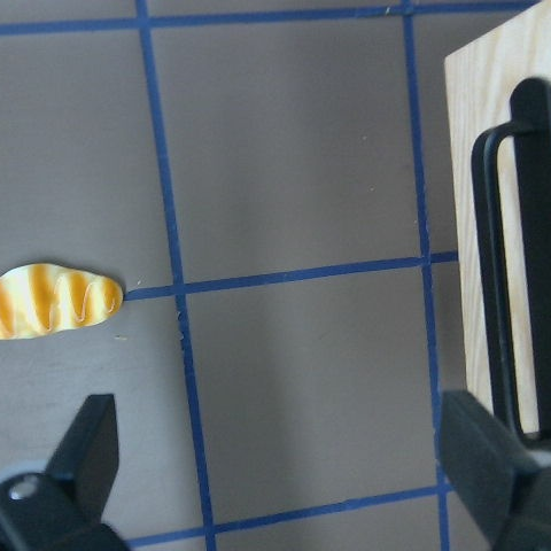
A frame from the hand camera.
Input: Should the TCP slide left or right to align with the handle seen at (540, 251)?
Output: Right, I think.
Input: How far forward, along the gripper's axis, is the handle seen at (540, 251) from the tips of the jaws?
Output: 16.1 centimeters from the fingertips.
